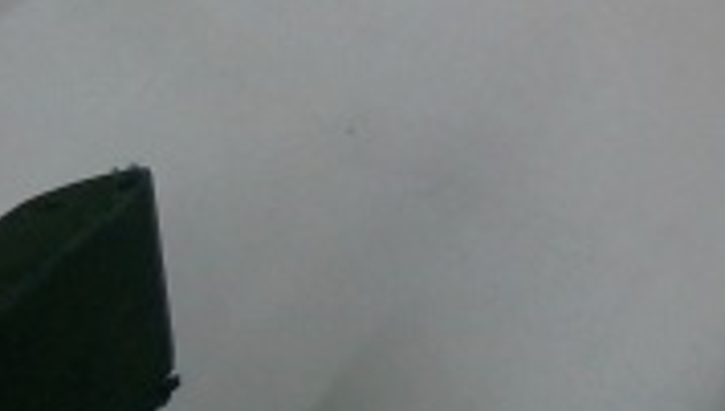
Input: From the viewpoint of this shot, is the point at (608, 50) under 3 inches away? Return a boolean.
Output: false
Input: From the viewpoint of this shot, is the point at (291, 299) under 3 inches away? Return a boolean.
Output: false
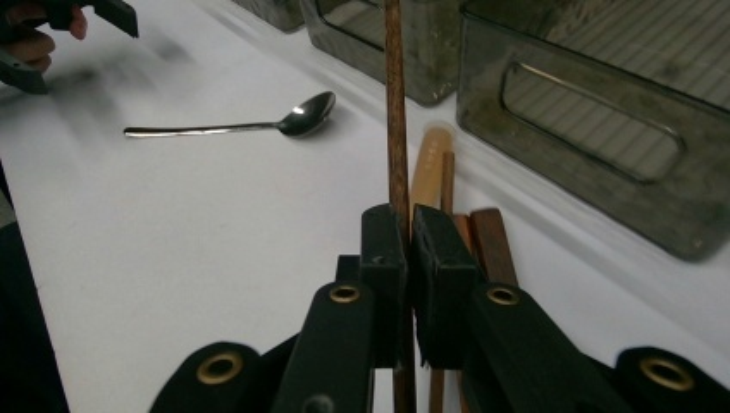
Input: From the viewpoint of this shot, is the point at (381, 222) under 2 inches away? Return a boolean.
Output: false
Input: From the viewpoint of this shot, is the point at (539, 66) under 3.4 inches away? Return a boolean.
Output: false
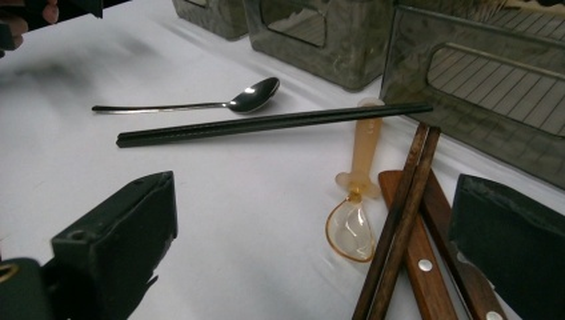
Input: From the viewpoint of this shot, is the point at (481, 94) under 5.4 inches away? Return a boolean.
Output: false
Input: From the viewpoint of this shot, is the point at (431, 114) under 5 inches away? Return a boolean.
Output: false
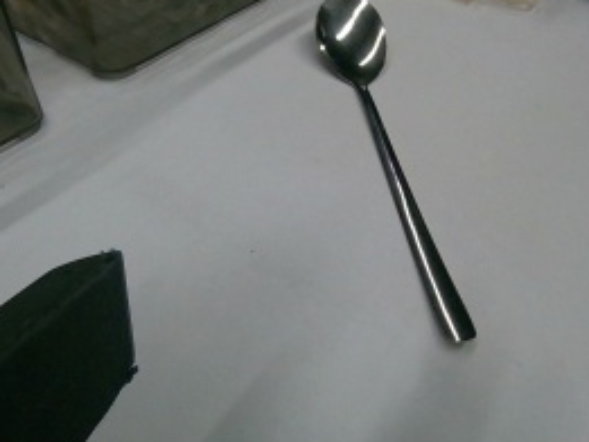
Input: From the viewpoint of this shot, is the point at (256, 264) under 4 inches away? Return a boolean.
Output: false
Input: From the viewpoint of this shot, is the point at (25, 368) under 1.2 inches away? Return a boolean.
Output: false
